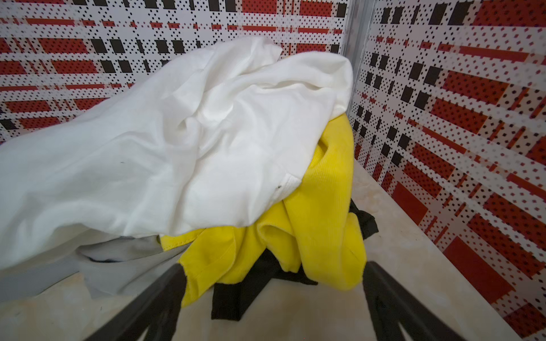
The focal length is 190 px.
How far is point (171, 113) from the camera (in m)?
0.150
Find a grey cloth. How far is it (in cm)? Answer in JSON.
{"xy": [120, 264], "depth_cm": 18.3}
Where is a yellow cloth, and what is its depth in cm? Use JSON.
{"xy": [308, 230], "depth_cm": 15.1}
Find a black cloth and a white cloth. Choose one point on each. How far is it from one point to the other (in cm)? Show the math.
Black cloth: at (234, 297), depth ≈ 17.9 cm
White cloth: at (184, 155), depth ≈ 13.9 cm
Gap across the image ≈ 12.6 cm
Depth gap = 17.9 − 13.9 = 4.0 cm
Straight-line distance = √(gap across the image² + depth gap²) = √(12.6² + 4.0²) = 13.2 cm
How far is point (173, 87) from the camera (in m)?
0.162
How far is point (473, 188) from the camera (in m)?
0.240
